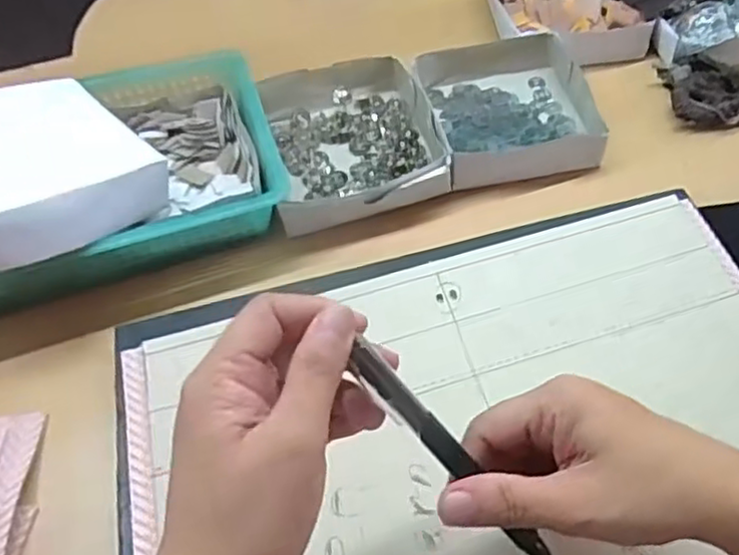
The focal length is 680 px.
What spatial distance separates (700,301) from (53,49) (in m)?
0.61

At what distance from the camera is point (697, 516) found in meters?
0.26

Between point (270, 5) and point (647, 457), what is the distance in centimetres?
57.9

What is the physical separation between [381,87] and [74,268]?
27.5 cm

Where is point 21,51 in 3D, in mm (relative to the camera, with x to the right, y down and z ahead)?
(-316, -210, 678)

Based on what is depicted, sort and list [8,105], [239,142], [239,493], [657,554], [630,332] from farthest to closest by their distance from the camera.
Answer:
1. [239,142]
2. [8,105]
3. [630,332]
4. [657,554]
5. [239,493]

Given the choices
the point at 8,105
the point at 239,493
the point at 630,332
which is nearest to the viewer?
the point at 239,493

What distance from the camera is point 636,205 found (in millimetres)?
469

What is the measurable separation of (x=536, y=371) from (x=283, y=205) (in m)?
0.21

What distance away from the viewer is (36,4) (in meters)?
0.72

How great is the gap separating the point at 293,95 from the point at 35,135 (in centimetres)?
19.4

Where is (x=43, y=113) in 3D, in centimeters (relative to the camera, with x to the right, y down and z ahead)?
(-21.3, -11.0, 48.8)

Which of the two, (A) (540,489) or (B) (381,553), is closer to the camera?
(A) (540,489)

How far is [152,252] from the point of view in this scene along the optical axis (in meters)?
0.48

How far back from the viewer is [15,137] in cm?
46.7

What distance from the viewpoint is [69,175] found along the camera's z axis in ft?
1.48

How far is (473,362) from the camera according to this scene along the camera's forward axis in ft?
1.36

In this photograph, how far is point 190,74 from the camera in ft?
1.84

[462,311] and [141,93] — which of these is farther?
[141,93]

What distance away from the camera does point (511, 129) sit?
0.56 meters

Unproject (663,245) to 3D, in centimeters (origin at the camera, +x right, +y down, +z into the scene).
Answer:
(20.3, -2.2, 44.3)

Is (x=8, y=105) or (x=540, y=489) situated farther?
(x=8, y=105)

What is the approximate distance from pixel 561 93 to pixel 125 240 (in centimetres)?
36.6
